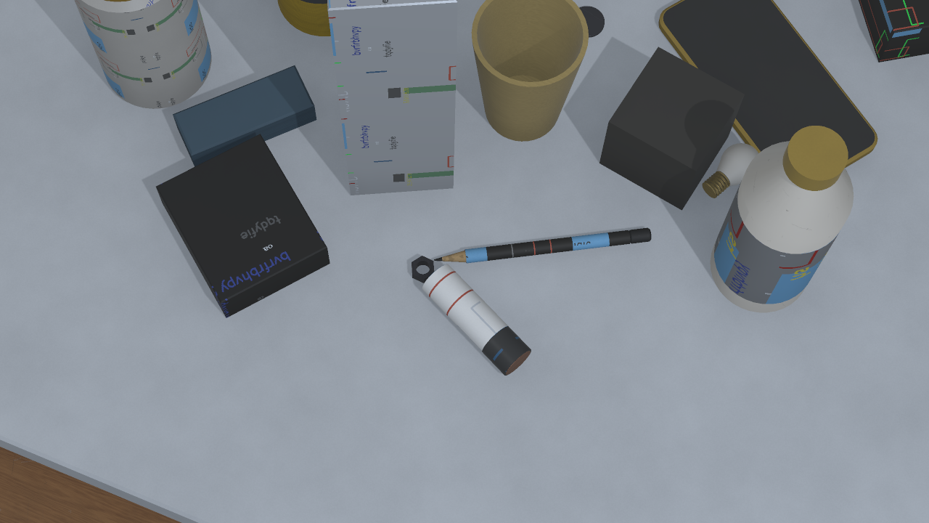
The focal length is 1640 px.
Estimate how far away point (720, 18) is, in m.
1.012
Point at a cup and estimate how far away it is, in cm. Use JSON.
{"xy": [528, 57], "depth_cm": 98.3}
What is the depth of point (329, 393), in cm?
93.1
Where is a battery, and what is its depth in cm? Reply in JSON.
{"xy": [476, 319], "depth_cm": 92.6}
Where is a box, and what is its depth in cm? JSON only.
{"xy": [396, 91], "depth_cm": 85.3}
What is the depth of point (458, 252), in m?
0.957
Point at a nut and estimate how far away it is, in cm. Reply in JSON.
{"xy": [422, 262], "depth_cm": 95.6}
